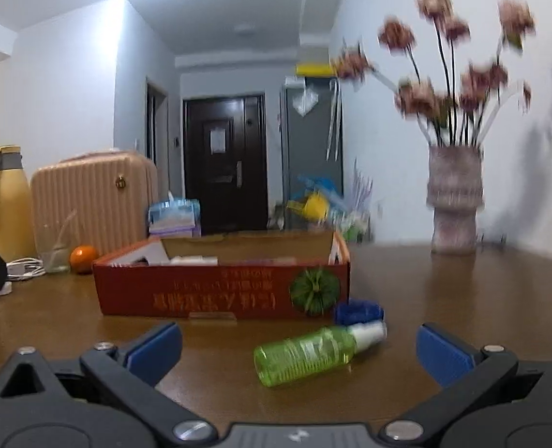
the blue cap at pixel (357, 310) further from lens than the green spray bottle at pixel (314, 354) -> Yes.
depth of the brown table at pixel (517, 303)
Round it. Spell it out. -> Forty centimetres.
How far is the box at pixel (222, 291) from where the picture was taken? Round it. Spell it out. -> Forty-one centimetres.
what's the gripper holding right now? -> it isn't holding anything, the fingers are open with nothing between them.
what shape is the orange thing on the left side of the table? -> it's round, like a small ball.
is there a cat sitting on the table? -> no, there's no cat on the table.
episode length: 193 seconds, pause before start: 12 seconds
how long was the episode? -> the episode was 193 seconds long.
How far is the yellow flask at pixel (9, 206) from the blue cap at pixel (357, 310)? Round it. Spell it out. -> Eighty-five centimetres.
